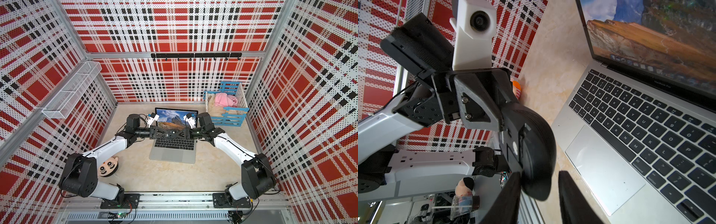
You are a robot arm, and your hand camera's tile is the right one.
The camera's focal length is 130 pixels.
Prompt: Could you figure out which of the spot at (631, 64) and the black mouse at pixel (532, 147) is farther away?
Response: the spot at (631, 64)

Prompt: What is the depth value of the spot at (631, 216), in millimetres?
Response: 195mm

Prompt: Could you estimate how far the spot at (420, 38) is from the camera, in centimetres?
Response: 17.4cm

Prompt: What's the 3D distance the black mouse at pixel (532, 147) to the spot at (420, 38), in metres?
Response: 0.216m

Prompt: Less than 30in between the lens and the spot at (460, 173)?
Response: yes

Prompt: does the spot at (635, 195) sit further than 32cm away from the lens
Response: no

